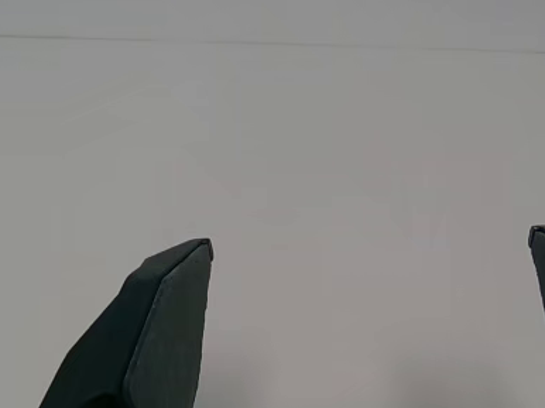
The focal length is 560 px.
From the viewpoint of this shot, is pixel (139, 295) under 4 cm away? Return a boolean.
false
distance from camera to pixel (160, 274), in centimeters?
roughly 9.9 cm
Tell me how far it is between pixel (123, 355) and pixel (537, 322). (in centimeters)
roughly 15.9 cm
